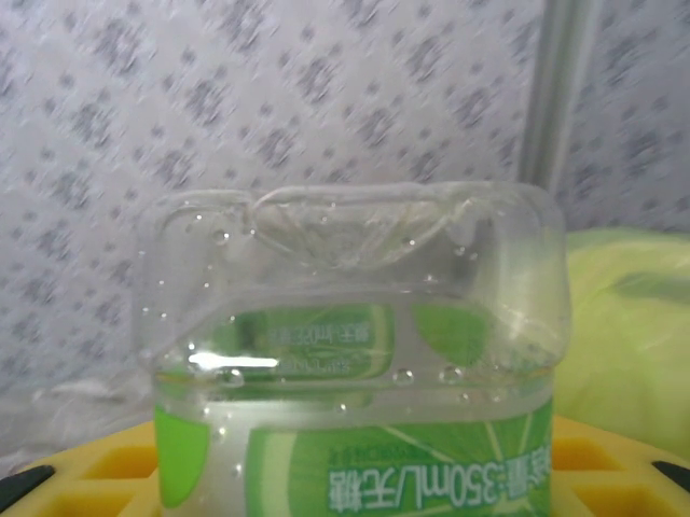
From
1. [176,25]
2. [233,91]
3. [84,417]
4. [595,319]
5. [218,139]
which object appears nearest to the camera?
[595,319]

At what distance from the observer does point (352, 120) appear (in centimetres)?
47.0

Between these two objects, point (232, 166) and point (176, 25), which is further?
point (232, 166)

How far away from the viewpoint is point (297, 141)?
475mm

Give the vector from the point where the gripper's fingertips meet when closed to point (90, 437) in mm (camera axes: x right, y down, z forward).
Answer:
(-349, 208, 472)

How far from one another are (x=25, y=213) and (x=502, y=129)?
56.7 cm

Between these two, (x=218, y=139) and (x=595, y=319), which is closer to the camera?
(x=595, y=319)

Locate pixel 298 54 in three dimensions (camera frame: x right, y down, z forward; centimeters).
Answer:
(-4.8, -20.3, 41.6)

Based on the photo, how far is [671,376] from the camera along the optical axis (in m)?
0.341

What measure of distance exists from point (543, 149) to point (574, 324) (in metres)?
0.258

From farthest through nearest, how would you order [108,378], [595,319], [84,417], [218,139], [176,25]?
[108,378] > [84,417] > [218,139] > [176,25] > [595,319]

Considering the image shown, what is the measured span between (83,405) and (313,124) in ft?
1.700

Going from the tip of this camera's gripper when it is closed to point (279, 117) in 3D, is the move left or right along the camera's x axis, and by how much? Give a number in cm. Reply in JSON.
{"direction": "left", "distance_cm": 7.3}

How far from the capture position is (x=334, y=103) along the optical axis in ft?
1.491

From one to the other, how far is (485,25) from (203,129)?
1.027 ft

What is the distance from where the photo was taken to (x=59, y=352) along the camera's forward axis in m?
0.624

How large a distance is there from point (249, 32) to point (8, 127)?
25.7 centimetres

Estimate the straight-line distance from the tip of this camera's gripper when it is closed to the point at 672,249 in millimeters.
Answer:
292

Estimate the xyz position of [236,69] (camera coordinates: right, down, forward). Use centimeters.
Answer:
(-10.9, -18.8, 41.5)

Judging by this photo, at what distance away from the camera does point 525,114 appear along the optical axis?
0.499m

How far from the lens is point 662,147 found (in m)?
0.361

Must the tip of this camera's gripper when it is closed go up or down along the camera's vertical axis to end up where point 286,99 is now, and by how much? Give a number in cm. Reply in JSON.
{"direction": "up", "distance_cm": 20.3}

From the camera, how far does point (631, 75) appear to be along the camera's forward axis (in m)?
0.376

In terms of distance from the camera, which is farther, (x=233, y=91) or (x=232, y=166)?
(x=232, y=166)

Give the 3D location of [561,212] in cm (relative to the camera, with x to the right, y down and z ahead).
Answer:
(26.1, -5.6, 51.0)

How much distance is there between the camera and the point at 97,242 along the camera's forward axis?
20.22 inches

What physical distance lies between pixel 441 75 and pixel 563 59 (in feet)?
0.412
